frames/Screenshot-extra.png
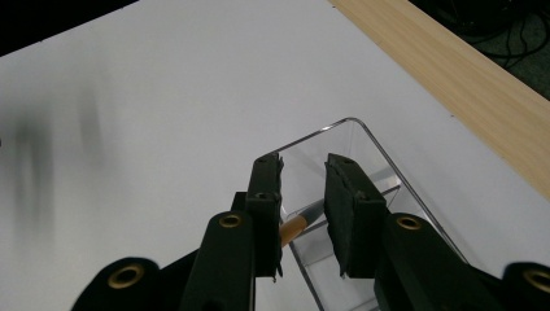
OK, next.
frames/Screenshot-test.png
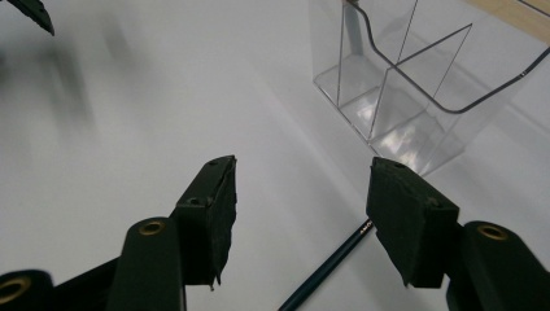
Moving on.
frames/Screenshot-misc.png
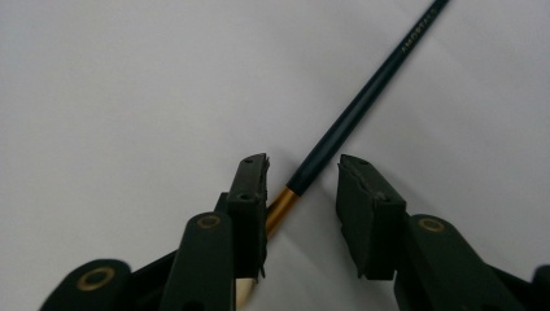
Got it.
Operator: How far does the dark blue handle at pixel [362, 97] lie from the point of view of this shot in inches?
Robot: 4.5
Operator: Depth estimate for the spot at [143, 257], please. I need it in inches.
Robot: 4.6
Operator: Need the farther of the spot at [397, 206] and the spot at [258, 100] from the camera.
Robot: spot at [258, 100]
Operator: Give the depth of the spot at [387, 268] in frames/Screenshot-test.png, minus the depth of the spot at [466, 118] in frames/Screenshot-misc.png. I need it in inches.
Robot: 2.7
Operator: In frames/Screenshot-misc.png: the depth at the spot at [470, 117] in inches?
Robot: 4.3
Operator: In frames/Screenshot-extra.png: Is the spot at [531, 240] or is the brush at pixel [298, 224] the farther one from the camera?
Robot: spot at [531, 240]
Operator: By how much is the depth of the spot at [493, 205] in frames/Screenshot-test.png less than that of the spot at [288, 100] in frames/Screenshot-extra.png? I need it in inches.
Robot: 4.1
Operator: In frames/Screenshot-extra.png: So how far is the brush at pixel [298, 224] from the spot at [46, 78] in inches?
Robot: 16.7
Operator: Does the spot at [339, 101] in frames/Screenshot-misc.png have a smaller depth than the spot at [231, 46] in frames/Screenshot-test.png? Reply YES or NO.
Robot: YES.
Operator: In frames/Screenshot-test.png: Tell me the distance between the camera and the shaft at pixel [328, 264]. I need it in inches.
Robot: 7.1
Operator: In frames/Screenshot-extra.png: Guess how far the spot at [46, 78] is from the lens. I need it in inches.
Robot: 14.4
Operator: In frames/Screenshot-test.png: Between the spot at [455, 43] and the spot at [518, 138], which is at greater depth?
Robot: spot at [518, 138]
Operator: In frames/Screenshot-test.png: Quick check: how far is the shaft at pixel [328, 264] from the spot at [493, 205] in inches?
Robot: 4.6
